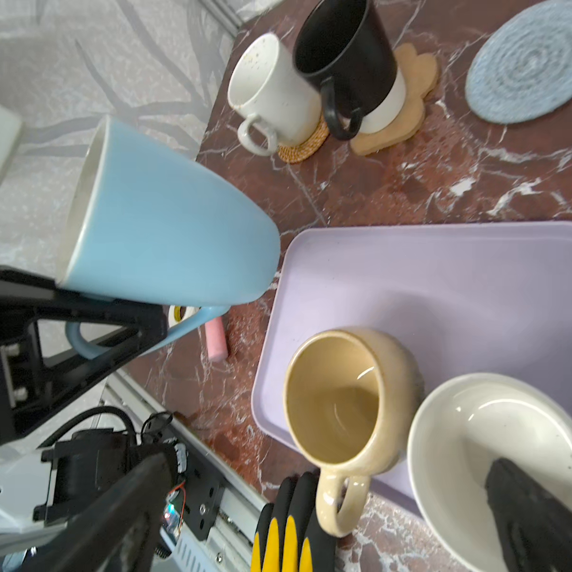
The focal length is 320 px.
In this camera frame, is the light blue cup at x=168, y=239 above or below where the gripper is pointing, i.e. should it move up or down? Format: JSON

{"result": "up"}

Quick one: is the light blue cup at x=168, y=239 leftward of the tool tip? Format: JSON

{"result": true}

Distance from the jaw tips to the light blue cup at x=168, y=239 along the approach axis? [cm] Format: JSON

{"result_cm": 8.8}

